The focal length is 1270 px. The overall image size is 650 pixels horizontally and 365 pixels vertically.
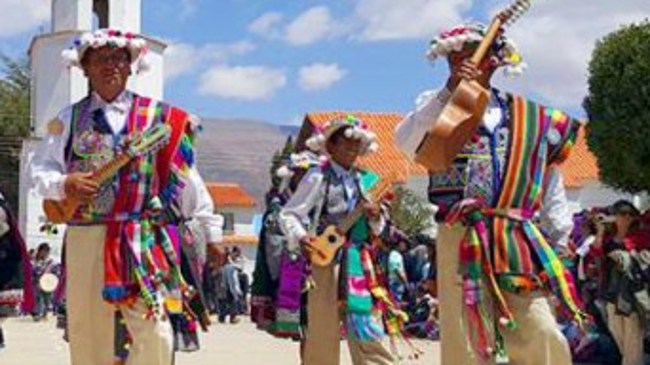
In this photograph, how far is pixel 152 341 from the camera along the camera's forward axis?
6.15 meters

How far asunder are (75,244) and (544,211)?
2.29 metres

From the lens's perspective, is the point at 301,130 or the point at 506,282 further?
the point at 301,130

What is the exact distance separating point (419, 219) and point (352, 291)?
135 ft

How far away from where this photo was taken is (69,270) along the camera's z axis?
20.6 ft

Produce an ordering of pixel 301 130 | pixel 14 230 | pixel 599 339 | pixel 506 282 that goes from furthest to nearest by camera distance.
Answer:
pixel 301 130 > pixel 599 339 > pixel 14 230 > pixel 506 282

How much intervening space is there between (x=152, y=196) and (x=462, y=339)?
163 centimetres

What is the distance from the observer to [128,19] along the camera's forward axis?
2154 inches

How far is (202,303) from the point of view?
6.79 meters

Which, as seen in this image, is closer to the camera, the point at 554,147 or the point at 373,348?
the point at 554,147

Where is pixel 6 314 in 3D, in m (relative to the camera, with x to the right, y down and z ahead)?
(-2.06, 0.86, 8.12)

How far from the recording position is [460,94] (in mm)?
5845

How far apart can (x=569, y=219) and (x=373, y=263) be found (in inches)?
96.8

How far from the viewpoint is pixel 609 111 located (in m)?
19.5

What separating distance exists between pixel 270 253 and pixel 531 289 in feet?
11.3

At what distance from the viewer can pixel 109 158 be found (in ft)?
20.2

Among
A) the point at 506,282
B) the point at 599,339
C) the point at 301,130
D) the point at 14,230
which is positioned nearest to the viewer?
the point at 506,282

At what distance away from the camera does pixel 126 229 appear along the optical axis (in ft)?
20.2

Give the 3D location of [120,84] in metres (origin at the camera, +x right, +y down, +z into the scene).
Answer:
(-1.03, -0.49, 6.34)

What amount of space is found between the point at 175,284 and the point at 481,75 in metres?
1.79

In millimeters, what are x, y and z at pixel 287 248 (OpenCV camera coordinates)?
(-262, 454, 8865)

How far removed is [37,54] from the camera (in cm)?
5624

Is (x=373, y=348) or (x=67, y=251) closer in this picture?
(x=67, y=251)
